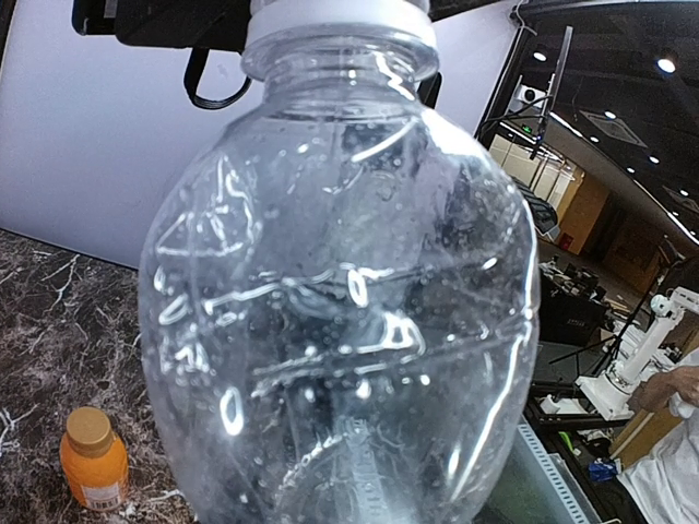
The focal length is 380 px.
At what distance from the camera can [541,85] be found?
62.6 cm

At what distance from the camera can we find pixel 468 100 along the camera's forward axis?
0.668 meters

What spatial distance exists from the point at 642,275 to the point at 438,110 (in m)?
4.796

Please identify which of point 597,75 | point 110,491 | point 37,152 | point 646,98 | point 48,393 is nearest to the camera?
point 110,491

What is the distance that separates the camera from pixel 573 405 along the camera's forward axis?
2.421 feet

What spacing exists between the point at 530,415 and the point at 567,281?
10.933ft

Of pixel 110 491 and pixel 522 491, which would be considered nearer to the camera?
pixel 110 491

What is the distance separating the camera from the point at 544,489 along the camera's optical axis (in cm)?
48.8

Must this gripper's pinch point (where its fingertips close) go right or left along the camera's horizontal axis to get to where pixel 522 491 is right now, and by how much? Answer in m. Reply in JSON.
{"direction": "right", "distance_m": 0.289}

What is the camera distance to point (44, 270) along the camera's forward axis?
1.694ft

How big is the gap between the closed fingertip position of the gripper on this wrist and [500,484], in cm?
54.4

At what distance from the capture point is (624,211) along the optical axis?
391.1cm

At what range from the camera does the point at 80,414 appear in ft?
0.774

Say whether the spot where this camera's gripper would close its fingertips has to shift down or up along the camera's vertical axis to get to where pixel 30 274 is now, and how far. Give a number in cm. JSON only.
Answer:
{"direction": "up", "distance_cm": 3.5}

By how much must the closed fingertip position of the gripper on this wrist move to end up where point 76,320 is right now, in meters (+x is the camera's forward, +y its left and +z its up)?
(0.371, 0.399, -0.031)

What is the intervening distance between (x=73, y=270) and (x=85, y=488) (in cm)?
45.2

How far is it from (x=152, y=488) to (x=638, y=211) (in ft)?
17.778

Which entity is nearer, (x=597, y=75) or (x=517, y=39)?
(x=517, y=39)

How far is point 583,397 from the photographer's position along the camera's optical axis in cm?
77.8

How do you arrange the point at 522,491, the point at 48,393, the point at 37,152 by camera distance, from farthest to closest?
the point at 37,152
the point at 522,491
the point at 48,393

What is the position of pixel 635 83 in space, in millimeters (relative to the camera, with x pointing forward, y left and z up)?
(2873, -3211, 1963)

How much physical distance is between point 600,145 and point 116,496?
5719mm

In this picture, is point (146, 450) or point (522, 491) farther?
point (522, 491)

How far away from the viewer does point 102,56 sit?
1.691 ft

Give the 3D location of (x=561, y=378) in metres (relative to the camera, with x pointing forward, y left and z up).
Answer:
(2.570, -1.785, -0.925)

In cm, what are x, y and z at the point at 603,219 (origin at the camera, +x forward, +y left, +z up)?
(411.6, -348.7, 57.8)

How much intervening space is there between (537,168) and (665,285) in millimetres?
2755
